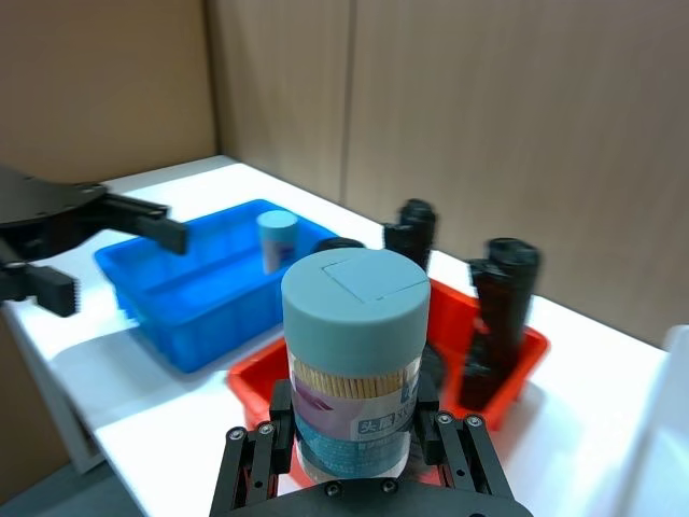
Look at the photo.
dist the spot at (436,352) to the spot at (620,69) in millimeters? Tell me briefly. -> Straight-line distance, the spot at (436,352) to the spot at (620,69): 395 millimetres.
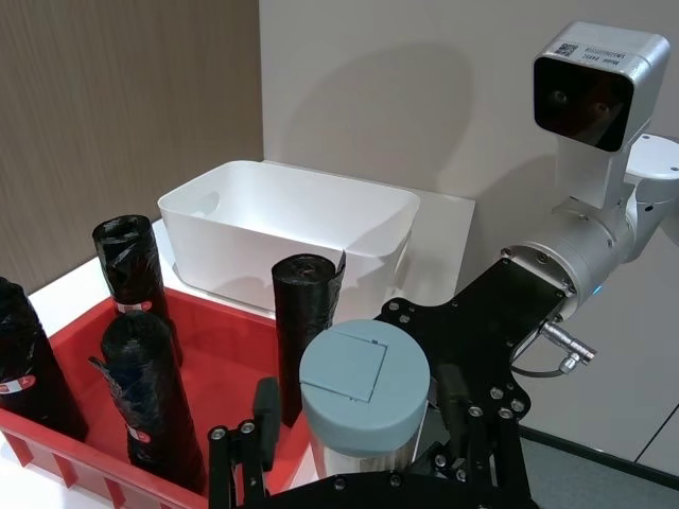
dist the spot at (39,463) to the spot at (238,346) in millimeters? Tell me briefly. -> Straight-line distance, the spot at (39,463) to the spot at (238,346): 180 millimetres.
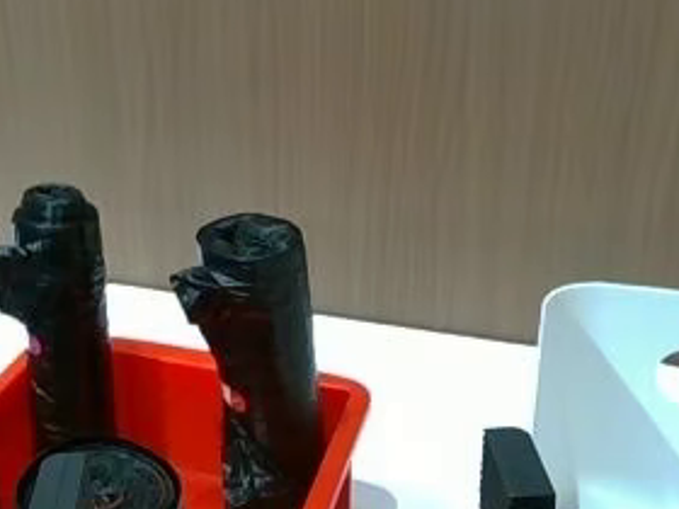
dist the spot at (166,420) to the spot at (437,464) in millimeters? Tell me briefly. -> Straight-line distance, the spot at (166,420) to the spot at (437,464): 151 millimetres.
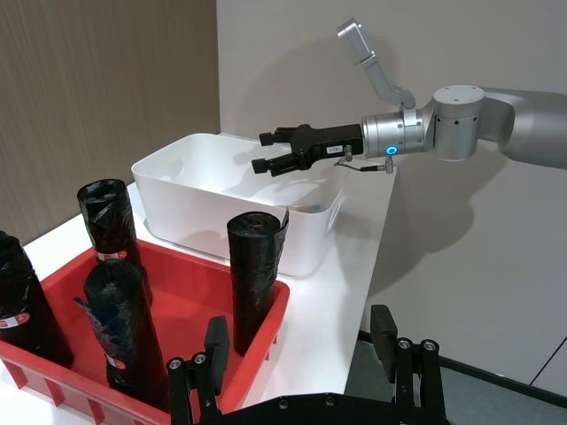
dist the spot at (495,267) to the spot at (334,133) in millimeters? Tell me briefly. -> Straight-line distance, the spot at (495,267) to the spot at (334,133): 726 millimetres.
